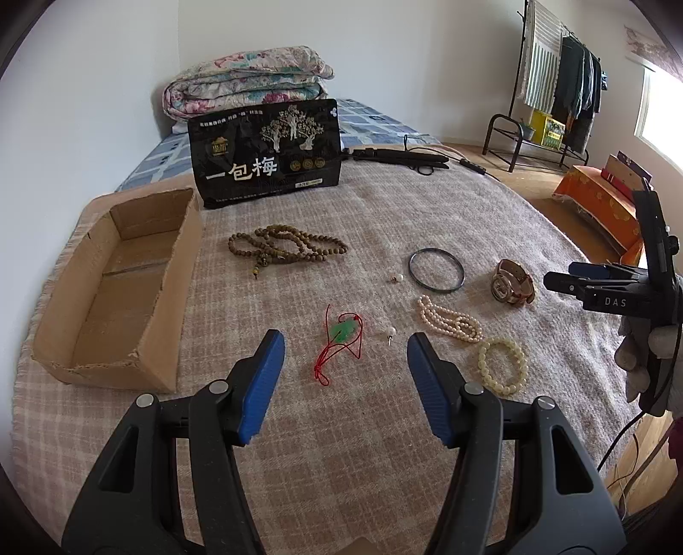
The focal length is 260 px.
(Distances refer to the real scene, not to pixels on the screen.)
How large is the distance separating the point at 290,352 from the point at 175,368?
10.6cm

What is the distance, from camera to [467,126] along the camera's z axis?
1.780 metres

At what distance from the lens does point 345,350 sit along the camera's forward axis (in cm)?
21.9

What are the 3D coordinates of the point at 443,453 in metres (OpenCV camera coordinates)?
(0.076, 0.139, 0.153)

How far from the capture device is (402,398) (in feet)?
0.617

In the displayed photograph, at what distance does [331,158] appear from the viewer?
1.319ft

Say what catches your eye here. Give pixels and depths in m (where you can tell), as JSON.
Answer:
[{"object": "pearl necklace", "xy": [450, 325]}, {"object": "dark bangle", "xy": [436, 270]}, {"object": "empty cardboard box", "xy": [115, 290]}, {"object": "folded quilt", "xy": [248, 81], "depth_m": 0.839}, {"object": "white pearl earring", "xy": [391, 332], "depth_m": 0.230}, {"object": "pale bead bracelet", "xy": [503, 365]}]

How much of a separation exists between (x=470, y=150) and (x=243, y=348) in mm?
2177

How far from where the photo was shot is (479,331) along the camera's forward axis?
9.04 inches

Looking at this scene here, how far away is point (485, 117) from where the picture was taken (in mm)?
1739

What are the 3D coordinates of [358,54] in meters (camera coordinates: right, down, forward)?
(0.096, -1.334, 1.231)

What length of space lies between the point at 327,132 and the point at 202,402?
41.1 centimetres

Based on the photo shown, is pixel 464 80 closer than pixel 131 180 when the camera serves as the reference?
No

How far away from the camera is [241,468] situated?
14.1 cm

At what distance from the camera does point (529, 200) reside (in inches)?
48.77

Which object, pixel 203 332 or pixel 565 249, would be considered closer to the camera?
pixel 203 332

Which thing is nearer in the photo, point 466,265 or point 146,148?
point 466,265
